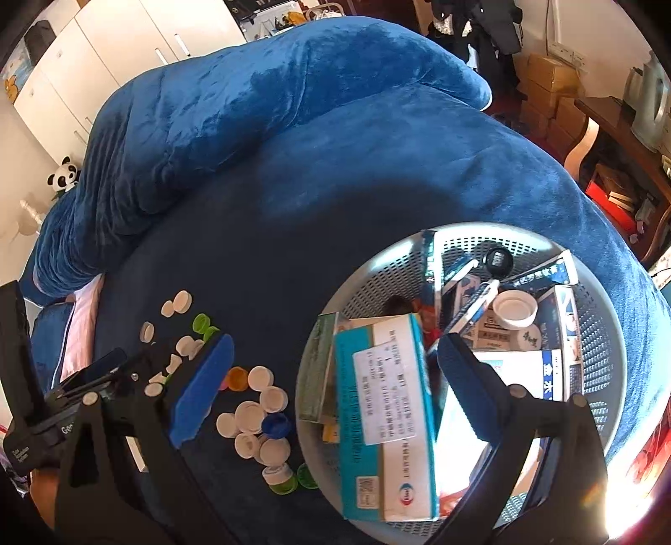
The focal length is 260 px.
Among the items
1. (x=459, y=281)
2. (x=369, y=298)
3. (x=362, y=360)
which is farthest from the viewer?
(x=369, y=298)

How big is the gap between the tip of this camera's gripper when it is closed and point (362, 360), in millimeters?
36

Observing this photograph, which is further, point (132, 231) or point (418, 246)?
point (132, 231)

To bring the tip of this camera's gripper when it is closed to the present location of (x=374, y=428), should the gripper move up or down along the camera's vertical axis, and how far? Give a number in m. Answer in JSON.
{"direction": "down", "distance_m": 0.053}

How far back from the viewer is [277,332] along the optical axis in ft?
0.988

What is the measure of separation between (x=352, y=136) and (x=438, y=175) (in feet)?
0.687

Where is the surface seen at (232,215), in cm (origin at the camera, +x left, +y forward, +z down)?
(19.0, 46.5, -10.0)

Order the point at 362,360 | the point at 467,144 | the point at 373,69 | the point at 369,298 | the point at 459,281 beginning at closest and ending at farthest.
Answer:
the point at 362,360, the point at 459,281, the point at 369,298, the point at 467,144, the point at 373,69

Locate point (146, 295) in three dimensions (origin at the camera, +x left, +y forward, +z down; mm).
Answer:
(413, 464, 62)

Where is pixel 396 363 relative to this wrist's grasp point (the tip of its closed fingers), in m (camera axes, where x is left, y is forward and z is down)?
(-0.037, 0.011, 0.020)

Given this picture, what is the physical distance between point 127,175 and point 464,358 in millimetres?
706

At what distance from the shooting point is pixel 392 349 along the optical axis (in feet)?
0.483

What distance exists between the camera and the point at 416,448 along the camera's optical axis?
0.344ft

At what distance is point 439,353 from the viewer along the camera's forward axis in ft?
0.342

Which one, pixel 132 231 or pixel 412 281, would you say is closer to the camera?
pixel 412 281

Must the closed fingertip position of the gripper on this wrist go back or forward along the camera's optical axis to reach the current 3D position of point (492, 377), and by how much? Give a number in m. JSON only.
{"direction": "back", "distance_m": 0.058}

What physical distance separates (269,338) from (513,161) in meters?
0.428

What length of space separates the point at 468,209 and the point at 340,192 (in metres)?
0.192

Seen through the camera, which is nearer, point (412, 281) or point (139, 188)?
point (412, 281)

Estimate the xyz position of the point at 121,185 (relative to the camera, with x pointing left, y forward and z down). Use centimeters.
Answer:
(52.3, 45.8, -20.3)

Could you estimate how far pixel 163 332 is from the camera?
1.256 ft

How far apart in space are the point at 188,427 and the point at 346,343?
0.384ft

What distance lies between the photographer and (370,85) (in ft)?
1.565

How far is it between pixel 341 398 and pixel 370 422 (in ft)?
0.084

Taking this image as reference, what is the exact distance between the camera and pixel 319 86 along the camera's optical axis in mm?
456

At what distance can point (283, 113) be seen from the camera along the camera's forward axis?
489 mm

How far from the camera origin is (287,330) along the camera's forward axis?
0.297 m
